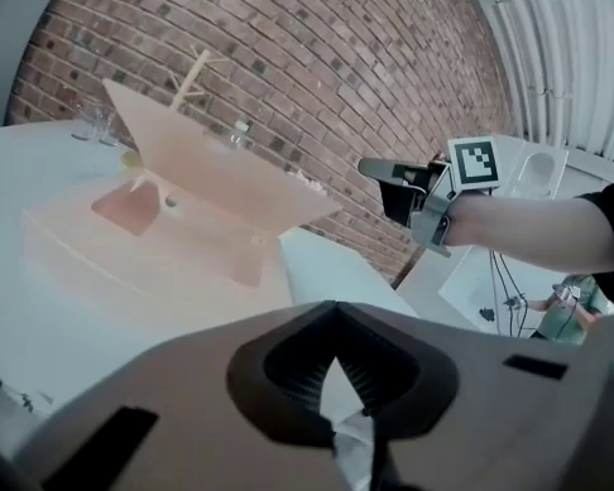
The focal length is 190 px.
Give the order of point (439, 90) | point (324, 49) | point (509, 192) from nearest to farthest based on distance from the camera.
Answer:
1. point (324, 49)
2. point (439, 90)
3. point (509, 192)

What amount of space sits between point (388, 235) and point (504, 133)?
1553 mm

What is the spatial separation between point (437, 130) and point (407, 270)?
970 millimetres

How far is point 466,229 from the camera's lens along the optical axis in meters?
0.193

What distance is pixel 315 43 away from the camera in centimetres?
41.1

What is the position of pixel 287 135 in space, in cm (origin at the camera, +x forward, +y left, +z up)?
(57.5, 7.4, 36.4)

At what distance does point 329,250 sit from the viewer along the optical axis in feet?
2.444

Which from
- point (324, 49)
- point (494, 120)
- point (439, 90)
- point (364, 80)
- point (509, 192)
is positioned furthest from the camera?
point (494, 120)

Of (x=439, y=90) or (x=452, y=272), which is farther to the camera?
(x=452, y=272)

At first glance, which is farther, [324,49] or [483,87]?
[483,87]

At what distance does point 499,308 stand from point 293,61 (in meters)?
2.563

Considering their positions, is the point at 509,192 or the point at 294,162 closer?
the point at 294,162

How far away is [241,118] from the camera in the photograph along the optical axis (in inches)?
19.71

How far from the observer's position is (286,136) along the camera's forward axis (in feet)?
1.890

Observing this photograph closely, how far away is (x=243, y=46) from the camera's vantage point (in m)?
0.371

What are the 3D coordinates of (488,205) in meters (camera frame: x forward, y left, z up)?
(0.165, -0.216, 0.041)

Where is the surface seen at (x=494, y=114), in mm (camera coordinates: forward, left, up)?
(806, -1405, 948)

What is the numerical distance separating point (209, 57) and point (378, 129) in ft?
2.173

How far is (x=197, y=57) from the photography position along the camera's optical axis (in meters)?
0.355

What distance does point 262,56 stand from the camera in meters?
0.404

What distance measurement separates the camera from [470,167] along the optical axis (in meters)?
0.163

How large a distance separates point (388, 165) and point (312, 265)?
0.383 metres

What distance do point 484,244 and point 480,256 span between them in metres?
1.683
